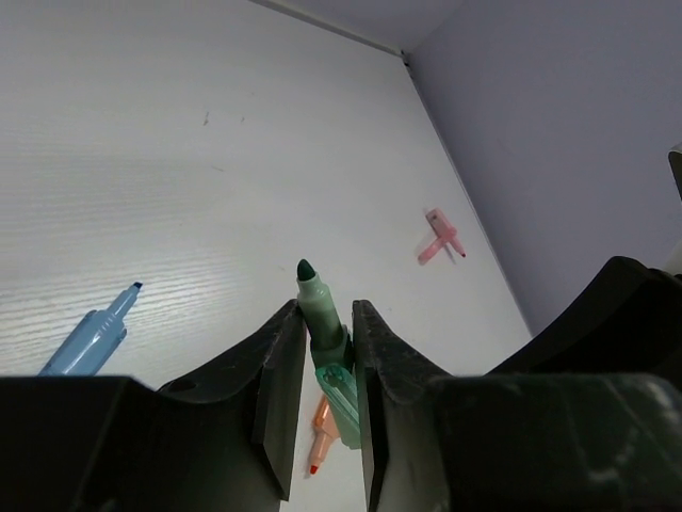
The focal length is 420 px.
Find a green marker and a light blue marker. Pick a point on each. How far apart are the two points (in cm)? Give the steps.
Green marker: pixel (330, 338), depth ≈ 13.4 cm
Light blue marker: pixel (83, 352), depth ≈ 24.1 cm
Gap across the image ≈ 15.0 cm
Depth gap = 24.1 - 13.4 = 10.7 cm
Distance = √(gap across the image² + depth gap²) = √(15.0² + 10.7²) = 18.4 cm
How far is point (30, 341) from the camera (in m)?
0.237
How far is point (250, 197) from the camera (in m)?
0.387
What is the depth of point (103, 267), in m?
0.278
